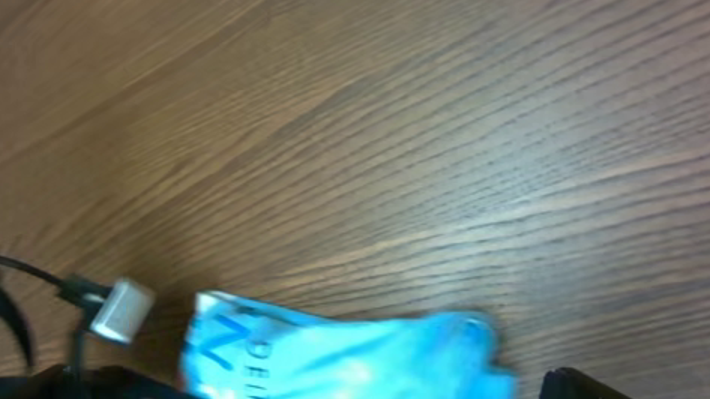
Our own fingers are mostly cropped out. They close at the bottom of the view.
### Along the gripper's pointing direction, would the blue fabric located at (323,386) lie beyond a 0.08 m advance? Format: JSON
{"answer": true}

